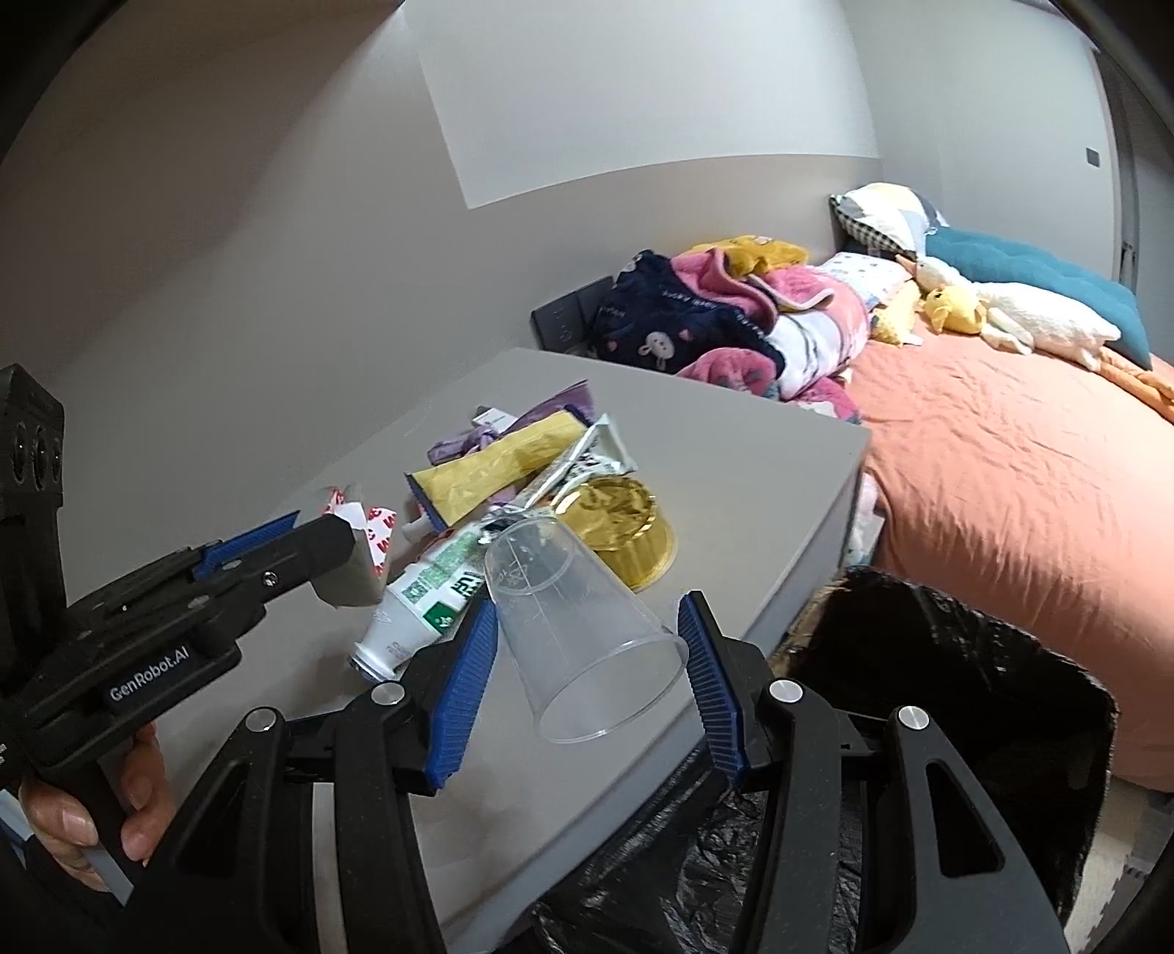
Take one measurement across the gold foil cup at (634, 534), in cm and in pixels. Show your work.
True span ≈ 7.6 cm
Edge pixels: (584, 484), (667, 568)
Span in pixels = √((667 − 584)² + (568 − 484)²) = 118 px
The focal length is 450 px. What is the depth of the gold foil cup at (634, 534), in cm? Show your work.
Distance from the camera = focal length × true span ÷ span in pixels = 450 × 7.6 ÷ 118 = 29.0 cm
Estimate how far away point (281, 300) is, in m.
0.384
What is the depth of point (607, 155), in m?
0.595
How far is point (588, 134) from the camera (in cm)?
55.6
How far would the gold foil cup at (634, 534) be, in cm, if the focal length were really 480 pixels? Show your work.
Distance from the camera = focal length × true span ÷ span in pixels = 480 × 7.6 ÷ 118 = 30.9 cm
